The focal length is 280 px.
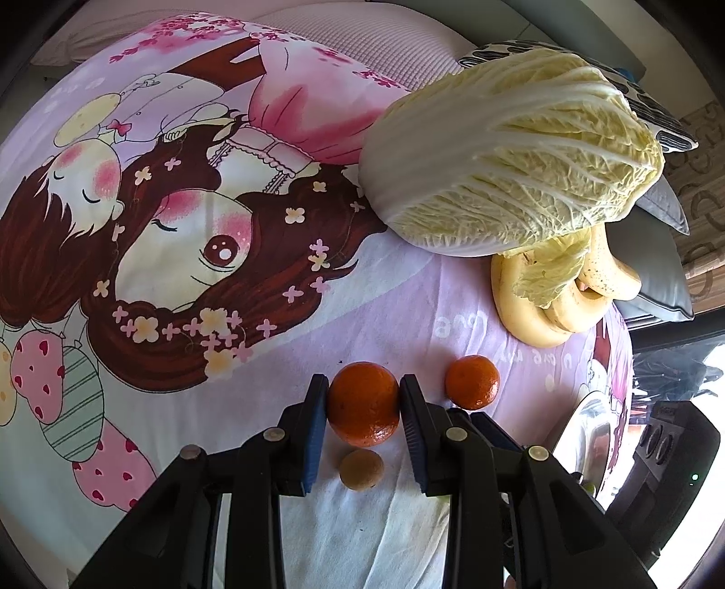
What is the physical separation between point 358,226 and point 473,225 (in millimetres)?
80

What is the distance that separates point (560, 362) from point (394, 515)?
9.33 inches

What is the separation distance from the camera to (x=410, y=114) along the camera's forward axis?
0.363 ft

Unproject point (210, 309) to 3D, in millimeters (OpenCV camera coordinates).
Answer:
(-82, -1, 135)

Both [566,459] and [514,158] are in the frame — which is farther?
[566,459]

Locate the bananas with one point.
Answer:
(539,315)

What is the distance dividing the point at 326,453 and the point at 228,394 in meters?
0.064

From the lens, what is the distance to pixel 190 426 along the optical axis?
11.9 cm

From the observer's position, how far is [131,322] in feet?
0.379

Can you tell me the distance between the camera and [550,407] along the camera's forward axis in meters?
0.222

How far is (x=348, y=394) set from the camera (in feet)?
0.370

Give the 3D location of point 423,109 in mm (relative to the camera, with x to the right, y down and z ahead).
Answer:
(29, -95, 104)

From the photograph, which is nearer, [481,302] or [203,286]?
[203,286]

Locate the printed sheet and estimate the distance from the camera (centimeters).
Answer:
[190,236], 13.5 centimeters

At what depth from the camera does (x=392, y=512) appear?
0.493 ft

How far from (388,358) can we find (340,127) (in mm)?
187

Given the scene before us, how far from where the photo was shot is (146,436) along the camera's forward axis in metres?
0.106

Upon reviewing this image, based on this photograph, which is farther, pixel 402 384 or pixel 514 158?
pixel 402 384

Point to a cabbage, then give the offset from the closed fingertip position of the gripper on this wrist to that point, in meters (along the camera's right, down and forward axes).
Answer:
(512, 154), offset (0.060, -0.096, -0.046)

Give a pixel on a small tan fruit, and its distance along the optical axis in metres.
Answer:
(361, 469), 0.134 metres

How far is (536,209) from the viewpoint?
0.095m
